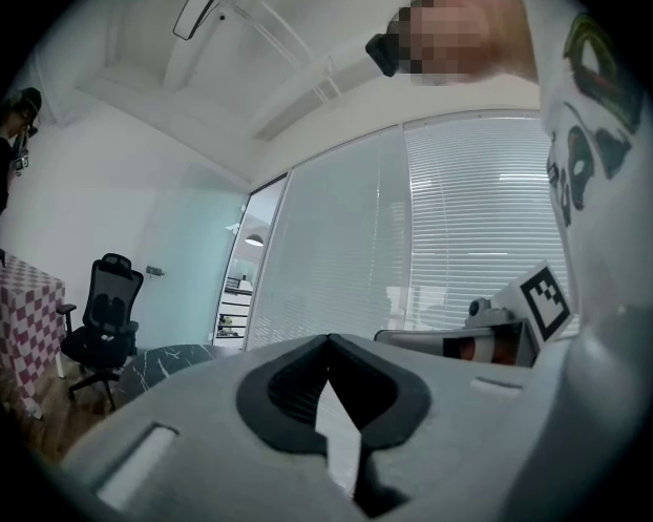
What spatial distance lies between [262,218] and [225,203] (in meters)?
0.72

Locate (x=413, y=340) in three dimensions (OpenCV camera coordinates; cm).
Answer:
(6.9, 6.4, 11.0)

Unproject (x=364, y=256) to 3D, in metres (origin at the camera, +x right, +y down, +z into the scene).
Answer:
(0.194, -0.021, 0.786)

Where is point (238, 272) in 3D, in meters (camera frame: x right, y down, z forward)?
(-1.479, 0.198, 2.478)

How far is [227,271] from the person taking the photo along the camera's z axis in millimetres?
1949

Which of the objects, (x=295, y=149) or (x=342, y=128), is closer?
(x=342, y=128)

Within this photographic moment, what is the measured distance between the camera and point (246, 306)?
243.5 centimetres

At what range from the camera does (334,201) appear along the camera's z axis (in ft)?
3.35

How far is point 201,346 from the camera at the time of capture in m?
0.76

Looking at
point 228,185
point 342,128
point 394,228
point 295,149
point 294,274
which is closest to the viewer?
point 394,228

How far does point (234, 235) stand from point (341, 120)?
1.93 meters

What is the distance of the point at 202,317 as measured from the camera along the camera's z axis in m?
1.64

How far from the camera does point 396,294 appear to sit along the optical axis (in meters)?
0.65

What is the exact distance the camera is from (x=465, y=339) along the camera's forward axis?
8.6 centimetres

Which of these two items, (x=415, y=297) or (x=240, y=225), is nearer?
(x=415, y=297)

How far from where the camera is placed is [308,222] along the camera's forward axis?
3.672 ft

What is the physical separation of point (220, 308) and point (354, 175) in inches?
86.71

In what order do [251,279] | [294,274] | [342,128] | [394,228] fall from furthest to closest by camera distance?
1. [251,279]
2. [342,128]
3. [294,274]
4. [394,228]

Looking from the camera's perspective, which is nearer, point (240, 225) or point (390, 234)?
point (390, 234)

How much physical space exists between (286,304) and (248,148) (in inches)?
98.66

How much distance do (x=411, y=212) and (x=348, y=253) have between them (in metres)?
0.39

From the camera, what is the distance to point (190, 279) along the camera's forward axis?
5.061ft

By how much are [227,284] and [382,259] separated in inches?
93.27
